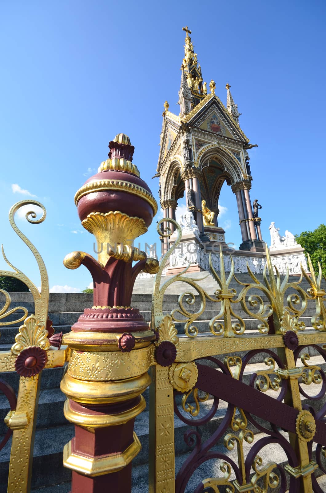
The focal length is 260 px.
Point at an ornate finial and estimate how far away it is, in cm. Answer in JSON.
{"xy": [120, 156], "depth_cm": 123.5}
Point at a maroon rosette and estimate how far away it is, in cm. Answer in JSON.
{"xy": [30, 361], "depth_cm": 95.1}
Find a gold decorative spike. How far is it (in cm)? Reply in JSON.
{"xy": [275, 299], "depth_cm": 146.3}
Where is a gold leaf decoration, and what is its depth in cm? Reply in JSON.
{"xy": [31, 336], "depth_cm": 97.6}
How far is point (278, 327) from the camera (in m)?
1.459
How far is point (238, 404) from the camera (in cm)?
123.9
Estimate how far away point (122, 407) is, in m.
0.935
